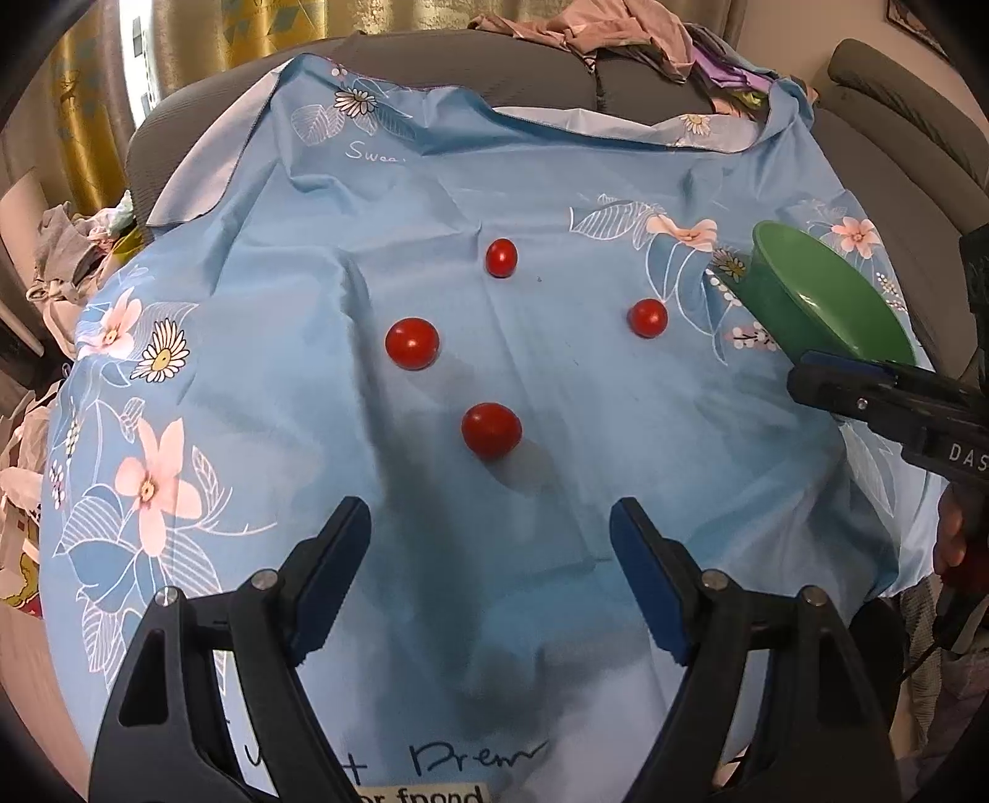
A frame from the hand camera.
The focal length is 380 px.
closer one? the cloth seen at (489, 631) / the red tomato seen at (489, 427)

The cloth is the nearer one.

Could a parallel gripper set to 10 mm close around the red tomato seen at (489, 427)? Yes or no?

No

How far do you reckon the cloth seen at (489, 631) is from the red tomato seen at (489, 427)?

9.7 cm or so.

